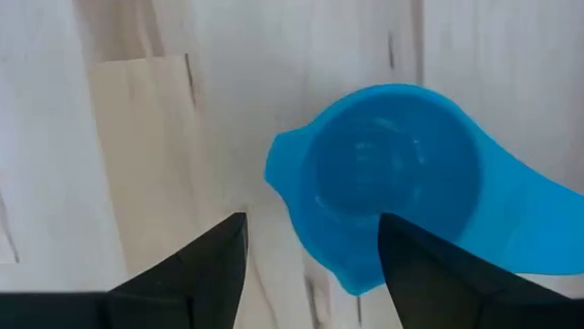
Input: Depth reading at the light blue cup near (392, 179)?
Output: ~14.0 centimeters.
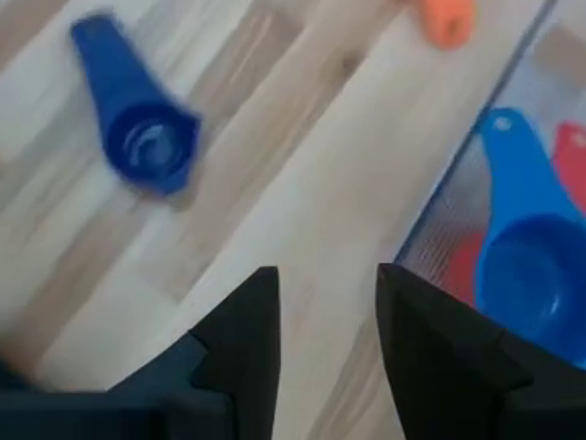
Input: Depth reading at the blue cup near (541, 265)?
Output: ~31.3 centimeters.
